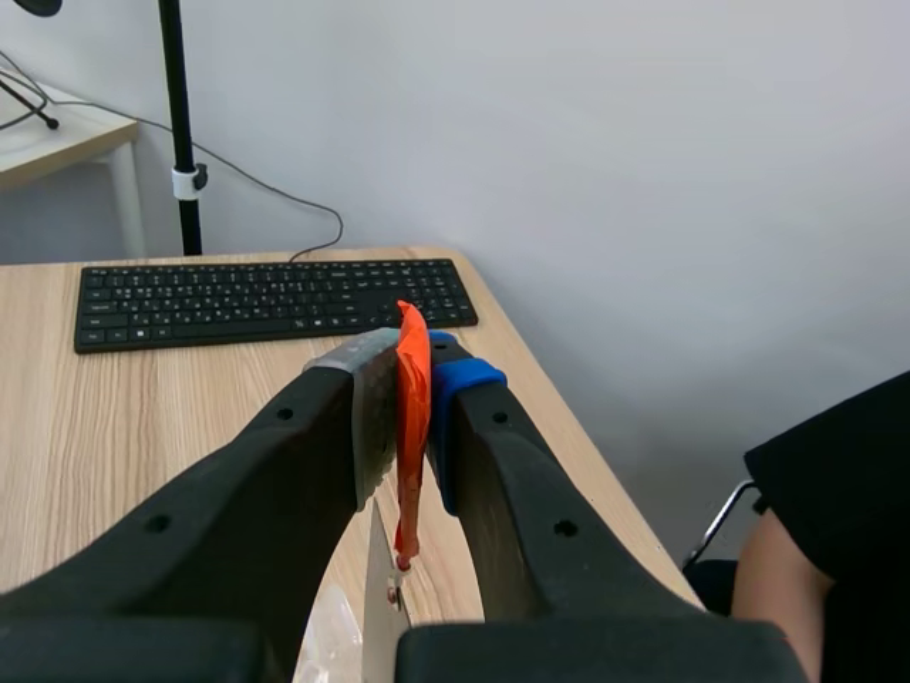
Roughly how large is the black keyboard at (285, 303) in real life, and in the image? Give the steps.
True size ≈ 40.8 cm
Edge pixels: (77, 310), (468, 298)
Apparent size = √((468 - 77)² + (310 - 298)²) = 391 px
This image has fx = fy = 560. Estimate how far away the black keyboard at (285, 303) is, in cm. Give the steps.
Depth = focal length · true size / apparent size = 560 · 40.8 / 391 = 58.4 cm
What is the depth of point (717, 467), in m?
0.86
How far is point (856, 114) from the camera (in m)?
0.54
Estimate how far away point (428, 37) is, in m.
0.63
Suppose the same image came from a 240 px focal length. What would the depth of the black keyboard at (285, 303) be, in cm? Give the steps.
Depth = focal length · true size / apparent size = 240 · 40.8 / 391 = 25.0 cm
